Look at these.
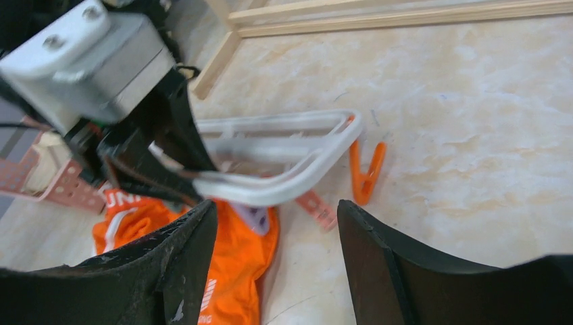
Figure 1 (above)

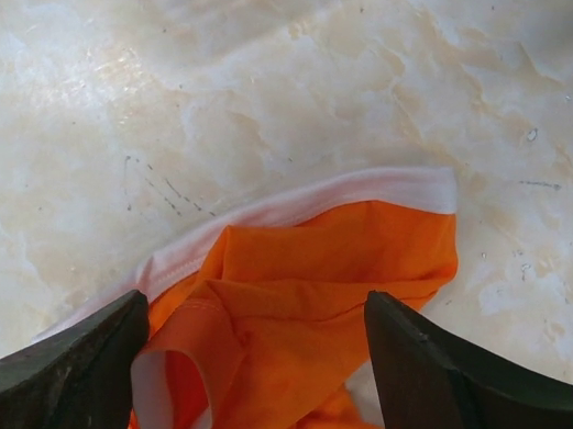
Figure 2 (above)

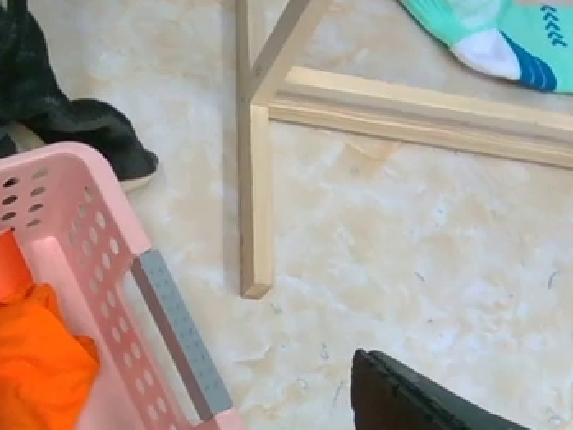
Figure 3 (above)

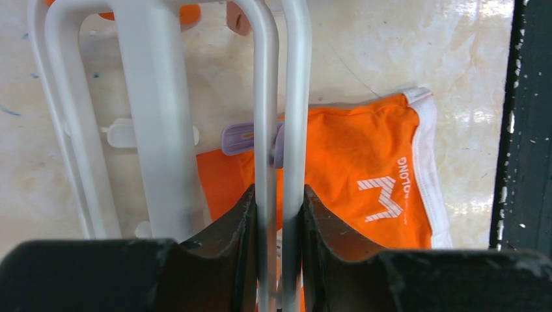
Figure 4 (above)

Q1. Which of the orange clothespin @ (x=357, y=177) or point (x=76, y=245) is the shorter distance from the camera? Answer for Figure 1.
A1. orange clothespin @ (x=357, y=177)

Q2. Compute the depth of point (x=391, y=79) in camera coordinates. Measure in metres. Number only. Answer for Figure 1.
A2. 0.318

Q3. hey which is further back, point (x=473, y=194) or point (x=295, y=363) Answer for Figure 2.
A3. point (x=473, y=194)

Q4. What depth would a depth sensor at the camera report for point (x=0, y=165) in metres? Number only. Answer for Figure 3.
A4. 0.306

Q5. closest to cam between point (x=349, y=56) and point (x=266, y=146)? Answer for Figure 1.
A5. point (x=266, y=146)

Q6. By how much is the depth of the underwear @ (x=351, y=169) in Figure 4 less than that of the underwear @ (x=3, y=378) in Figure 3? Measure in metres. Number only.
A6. 0.116

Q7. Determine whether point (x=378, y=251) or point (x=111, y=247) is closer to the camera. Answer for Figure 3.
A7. point (x=111, y=247)

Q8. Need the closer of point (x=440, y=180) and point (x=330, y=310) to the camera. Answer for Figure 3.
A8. point (x=330, y=310)

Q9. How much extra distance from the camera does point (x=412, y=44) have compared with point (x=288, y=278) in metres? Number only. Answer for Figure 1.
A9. 0.062

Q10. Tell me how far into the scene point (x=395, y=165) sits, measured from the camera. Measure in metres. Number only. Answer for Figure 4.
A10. 0.208

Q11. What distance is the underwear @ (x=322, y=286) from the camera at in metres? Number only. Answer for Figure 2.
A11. 0.175

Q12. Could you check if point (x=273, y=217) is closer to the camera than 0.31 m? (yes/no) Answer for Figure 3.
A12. No

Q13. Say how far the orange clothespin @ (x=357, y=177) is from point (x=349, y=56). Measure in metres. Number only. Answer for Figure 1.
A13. 0.185

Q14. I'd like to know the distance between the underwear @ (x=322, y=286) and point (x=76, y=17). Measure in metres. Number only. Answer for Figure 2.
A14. 0.157

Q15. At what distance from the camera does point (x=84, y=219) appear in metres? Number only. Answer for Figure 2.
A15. 0.200

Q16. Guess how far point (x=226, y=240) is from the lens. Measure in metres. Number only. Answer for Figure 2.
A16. 0.176

